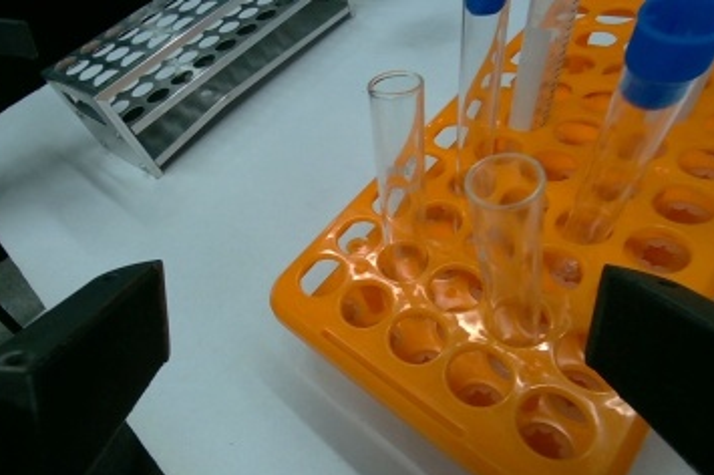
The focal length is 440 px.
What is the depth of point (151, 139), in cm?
32.7
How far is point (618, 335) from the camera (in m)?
0.081
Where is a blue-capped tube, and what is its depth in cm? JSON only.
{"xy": [477, 63], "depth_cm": 14.5}
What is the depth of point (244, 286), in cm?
24.1
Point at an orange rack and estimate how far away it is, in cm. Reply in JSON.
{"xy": [517, 409], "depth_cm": 12.0}
